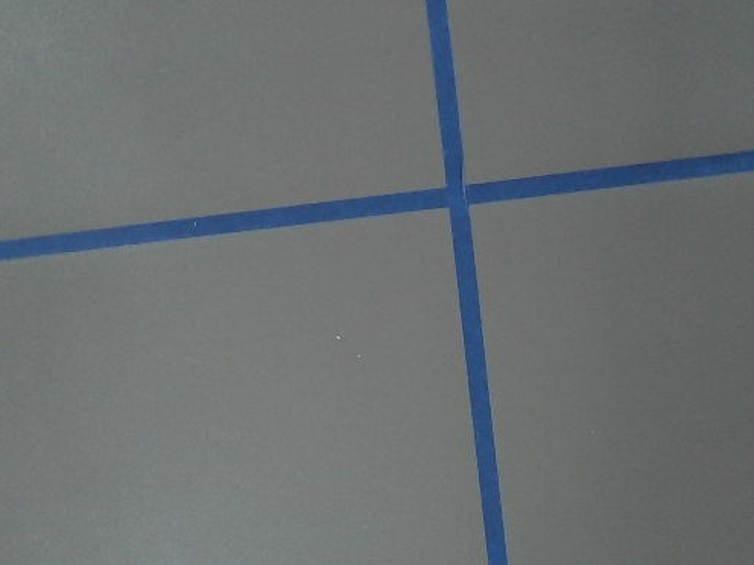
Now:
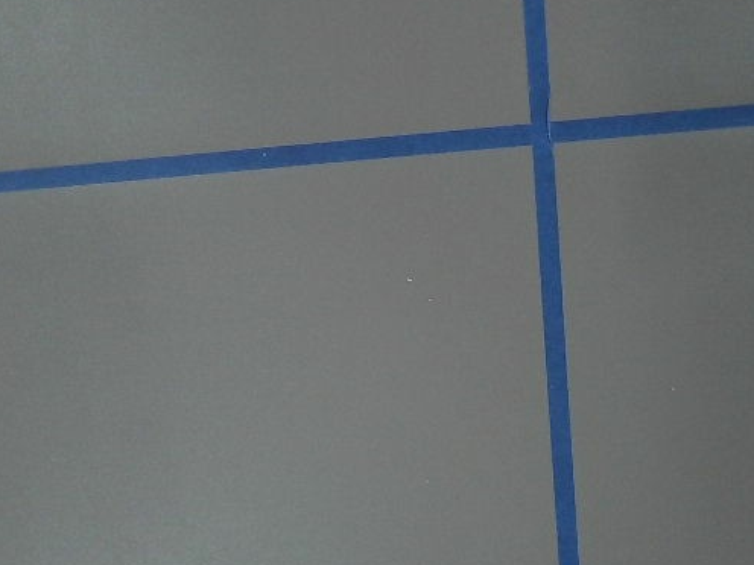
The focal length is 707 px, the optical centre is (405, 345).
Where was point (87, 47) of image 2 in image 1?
[23, 127]
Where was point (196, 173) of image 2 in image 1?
[132, 243]
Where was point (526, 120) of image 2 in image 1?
[442, 184]
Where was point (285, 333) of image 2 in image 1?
[222, 392]
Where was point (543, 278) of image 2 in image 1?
[465, 333]
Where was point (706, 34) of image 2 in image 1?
[610, 96]
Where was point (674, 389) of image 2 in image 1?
[593, 435]
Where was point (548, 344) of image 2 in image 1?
[472, 395]
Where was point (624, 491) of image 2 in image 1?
[550, 532]
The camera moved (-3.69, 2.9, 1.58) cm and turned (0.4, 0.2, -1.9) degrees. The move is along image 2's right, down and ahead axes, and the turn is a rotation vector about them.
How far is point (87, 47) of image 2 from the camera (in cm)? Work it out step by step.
In image 1: (23, 127)
Lens distortion: small
Without the rotation = (23, 127) rotated by (-0.4, -0.2, 1.9) degrees = (28, 119)
Disparity in y = 119 - 47 = 72 px
Pixels from centre = 119 - 345 = -226 px
Depth = (focal length * move down - pixels from centre * move ahead) / disparity = (707 * 2.9 - (-226) * 1.58) / 72 = (2050.3 - (-357.08)) / 72 = 2407.38 / 72 = 33.4 cm
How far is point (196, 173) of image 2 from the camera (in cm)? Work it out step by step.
In image 1: (132, 243)
Lens distortion: small
Without the rotation = (132, 243) rotated by (-0.4, -0.2, 1.9) degrees = (133, 239)
Disparity in y = 239 - 173 = 66 px
Pixels from centre = 239 - 345 = -106 px
Depth = (focal length * move down - pixels from centre * move ahead) / disparity = (707 * 2.9 - (-106) * 1.58) / 66 = (2050.3 - (-167.48)) / 66 = 2217.78 / 66 = 33.6 cm
